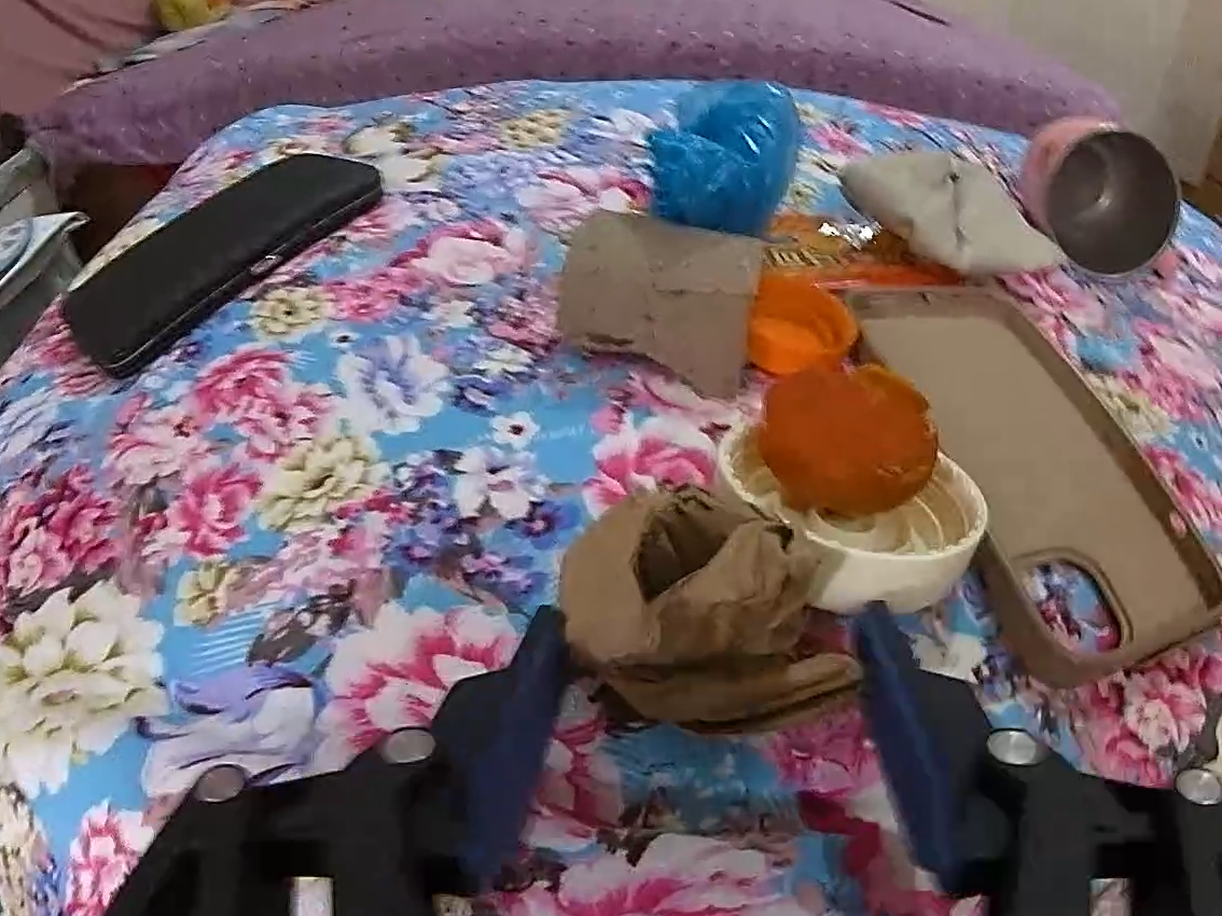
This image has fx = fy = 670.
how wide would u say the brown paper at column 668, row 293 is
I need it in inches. 2.1
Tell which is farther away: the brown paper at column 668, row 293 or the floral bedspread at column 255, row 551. brown paper
